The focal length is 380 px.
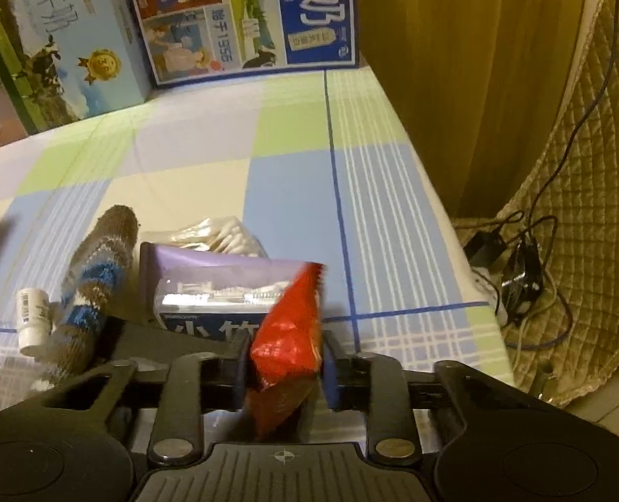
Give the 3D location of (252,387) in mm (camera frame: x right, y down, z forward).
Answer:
(-18, 44, 114)

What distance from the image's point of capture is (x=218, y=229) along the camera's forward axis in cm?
25.3

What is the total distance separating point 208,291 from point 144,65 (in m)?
0.40

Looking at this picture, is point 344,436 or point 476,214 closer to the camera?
point 344,436

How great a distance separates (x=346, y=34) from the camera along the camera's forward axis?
1.368ft

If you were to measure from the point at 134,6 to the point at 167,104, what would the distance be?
0.14 m

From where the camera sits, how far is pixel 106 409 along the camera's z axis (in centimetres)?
6.3

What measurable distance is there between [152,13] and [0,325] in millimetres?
399

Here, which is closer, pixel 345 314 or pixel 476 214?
pixel 345 314

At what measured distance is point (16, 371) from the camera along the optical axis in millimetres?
210

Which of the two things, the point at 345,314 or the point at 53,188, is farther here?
the point at 53,188

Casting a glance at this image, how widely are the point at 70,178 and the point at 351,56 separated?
1.226 feet

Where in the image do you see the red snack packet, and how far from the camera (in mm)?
(287, 334), 120 mm

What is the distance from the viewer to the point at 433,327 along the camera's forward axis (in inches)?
8.80

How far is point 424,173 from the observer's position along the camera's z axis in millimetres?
315

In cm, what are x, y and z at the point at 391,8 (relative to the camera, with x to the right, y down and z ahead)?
(13.1, -36.8, 48.2)

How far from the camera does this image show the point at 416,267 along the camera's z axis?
0.25 meters

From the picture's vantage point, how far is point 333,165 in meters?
0.33
